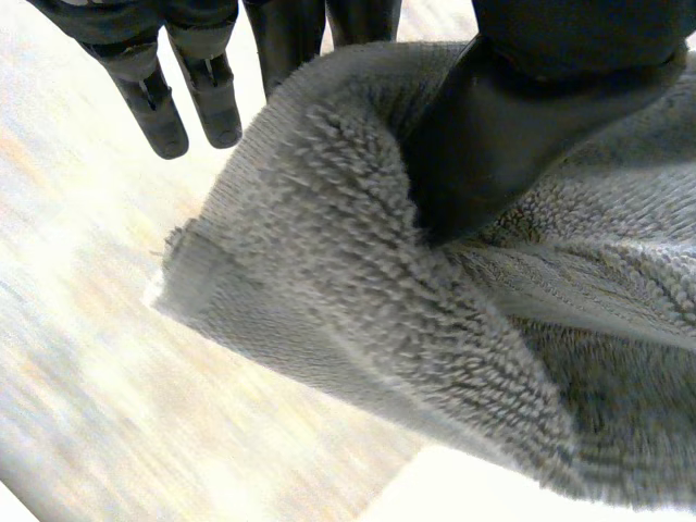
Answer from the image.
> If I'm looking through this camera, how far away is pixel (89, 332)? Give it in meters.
0.470 m
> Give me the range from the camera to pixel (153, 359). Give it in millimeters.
480 mm
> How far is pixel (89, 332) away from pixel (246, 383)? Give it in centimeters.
18.2 cm
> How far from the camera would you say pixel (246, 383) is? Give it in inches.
19.5 in
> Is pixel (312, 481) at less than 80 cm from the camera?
yes
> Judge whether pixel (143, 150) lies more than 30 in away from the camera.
no
